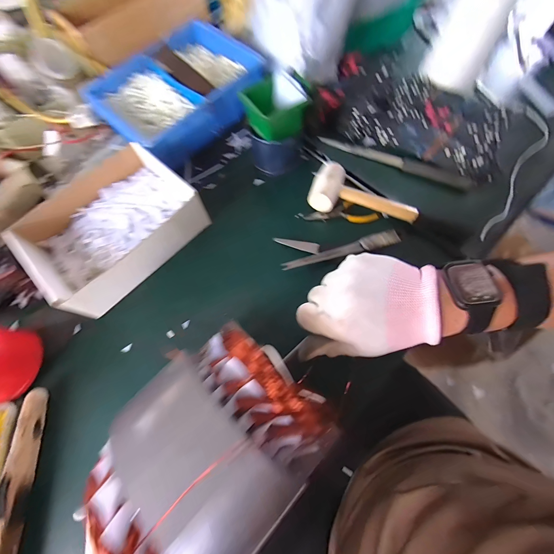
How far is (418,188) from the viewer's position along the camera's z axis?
0.47 metres

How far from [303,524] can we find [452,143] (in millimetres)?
669

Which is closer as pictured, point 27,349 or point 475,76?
point 27,349

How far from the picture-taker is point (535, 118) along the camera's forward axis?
1.671ft

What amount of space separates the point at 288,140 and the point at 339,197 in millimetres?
134

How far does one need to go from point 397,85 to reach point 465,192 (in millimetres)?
269

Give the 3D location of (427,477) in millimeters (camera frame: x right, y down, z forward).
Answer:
(192, 256, 327)

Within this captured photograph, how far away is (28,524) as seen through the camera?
1.026 ft

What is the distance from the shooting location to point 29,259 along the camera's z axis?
357 mm

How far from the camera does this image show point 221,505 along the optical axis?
16.0cm

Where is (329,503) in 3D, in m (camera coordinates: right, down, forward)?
(0.084, 0.362, 0.408)

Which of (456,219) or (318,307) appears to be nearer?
(318,307)

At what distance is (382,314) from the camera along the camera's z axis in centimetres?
21.7

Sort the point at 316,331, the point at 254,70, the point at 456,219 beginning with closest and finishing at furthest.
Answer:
1. the point at 316,331
2. the point at 456,219
3. the point at 254,70

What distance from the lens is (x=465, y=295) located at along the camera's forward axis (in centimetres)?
20.8

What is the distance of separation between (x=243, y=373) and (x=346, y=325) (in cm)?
9.4

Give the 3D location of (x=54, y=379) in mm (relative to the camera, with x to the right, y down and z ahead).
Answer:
(-325, 150, 373)

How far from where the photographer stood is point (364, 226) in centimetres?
45.3

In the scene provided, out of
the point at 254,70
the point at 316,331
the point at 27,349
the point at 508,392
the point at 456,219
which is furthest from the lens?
the point at 508,392

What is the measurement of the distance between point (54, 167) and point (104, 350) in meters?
0.39

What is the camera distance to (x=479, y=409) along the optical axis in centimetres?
103.3

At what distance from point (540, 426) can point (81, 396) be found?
1566 millimetres

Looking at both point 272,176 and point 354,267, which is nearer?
point 354,267
